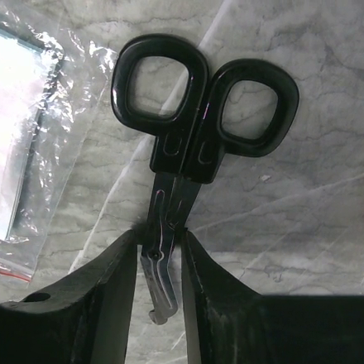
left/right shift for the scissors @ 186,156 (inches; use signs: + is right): +0.5
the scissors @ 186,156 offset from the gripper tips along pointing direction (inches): 0.3
